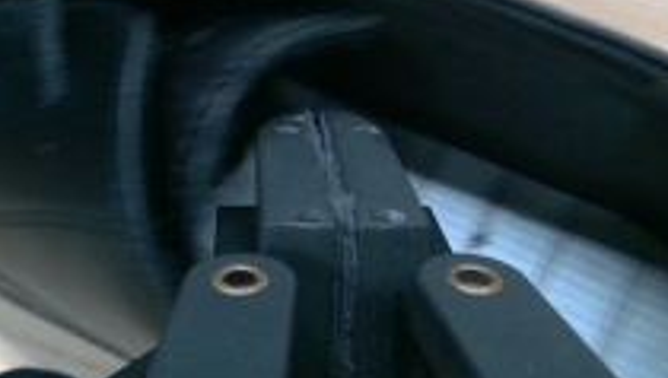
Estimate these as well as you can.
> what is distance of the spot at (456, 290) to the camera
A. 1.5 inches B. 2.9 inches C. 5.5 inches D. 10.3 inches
B. 2.9 inches
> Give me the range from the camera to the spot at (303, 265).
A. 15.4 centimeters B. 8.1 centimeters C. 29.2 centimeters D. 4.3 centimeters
B. 8.1 centimeters
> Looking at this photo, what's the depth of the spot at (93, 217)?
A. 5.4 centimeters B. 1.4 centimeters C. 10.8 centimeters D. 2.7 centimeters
C. 10.8 centimeters
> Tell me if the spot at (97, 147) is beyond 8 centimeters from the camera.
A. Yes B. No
A. Yes
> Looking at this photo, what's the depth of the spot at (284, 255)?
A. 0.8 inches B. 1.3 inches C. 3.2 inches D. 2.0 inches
C. 3.2 inches
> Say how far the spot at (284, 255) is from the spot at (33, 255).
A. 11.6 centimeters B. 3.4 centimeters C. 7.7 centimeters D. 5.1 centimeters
C. 7.7 centimeters
